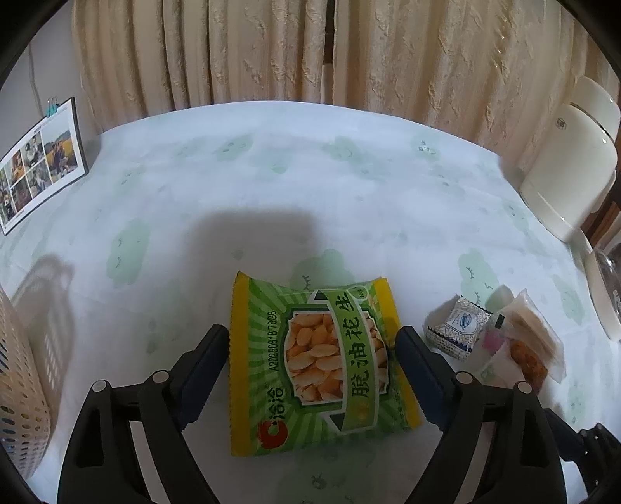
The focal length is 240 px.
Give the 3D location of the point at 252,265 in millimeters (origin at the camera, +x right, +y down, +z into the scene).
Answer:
(-37, 2, 148)

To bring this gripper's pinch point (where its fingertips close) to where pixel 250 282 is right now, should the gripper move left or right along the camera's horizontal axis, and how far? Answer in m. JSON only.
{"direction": "left", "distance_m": 0.030}

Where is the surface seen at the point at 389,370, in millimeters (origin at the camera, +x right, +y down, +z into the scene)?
(37, 50, 100)

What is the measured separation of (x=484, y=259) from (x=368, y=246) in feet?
0.34

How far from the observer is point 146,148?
0.845 ft

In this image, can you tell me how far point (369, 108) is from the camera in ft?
1.84

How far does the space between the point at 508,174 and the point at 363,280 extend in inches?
13.78

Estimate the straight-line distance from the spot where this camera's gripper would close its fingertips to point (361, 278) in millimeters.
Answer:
43

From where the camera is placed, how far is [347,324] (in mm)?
110

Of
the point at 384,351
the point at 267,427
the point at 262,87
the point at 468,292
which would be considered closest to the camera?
the point at 267,427

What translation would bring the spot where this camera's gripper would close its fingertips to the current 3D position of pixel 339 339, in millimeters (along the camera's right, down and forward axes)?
(13, 0, -26)

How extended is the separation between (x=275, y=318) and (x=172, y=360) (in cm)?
6.5

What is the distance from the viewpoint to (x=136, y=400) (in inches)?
2.16

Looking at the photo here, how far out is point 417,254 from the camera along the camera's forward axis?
0.525 feet

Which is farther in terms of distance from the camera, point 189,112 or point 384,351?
point 189,112

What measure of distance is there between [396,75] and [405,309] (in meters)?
0.77

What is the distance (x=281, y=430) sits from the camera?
82 millimetres

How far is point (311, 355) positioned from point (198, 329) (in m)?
0.07

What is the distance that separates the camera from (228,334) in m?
0.11

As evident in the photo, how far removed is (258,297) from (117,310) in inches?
4.11

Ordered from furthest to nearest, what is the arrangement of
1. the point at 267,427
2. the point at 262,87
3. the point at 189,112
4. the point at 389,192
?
the point at 262,87 > the point at 189,112 > the point at 389,192 > the point at 267,427

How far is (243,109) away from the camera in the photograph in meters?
0.26

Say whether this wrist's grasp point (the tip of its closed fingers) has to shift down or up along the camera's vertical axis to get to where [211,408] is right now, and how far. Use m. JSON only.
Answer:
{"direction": "down", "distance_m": 0.036}

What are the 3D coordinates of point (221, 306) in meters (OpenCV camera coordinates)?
(-0.052, 0.025, 0.130)

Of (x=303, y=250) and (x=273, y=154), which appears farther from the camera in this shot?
(x=273, y=154)

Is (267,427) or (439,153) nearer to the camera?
(267,427)

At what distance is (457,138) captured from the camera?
26.7cm
